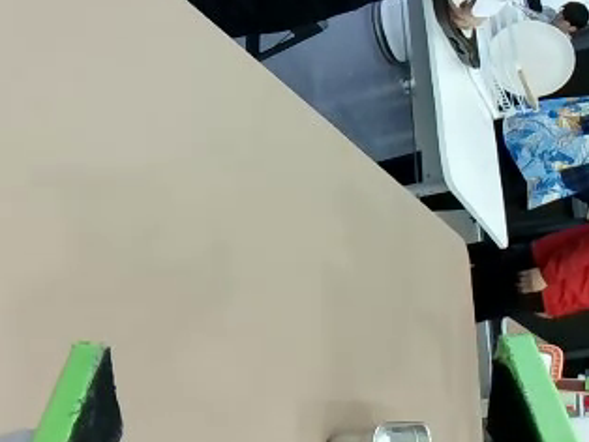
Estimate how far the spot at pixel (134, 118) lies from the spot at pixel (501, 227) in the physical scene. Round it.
Roughly 5 ft.
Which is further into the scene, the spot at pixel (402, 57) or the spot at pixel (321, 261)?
The spot at pixel (402, 57).
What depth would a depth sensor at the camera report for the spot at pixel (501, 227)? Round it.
Roughly 6 ft.
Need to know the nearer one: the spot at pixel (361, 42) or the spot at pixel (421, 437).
The spot at pixel (421, 437).
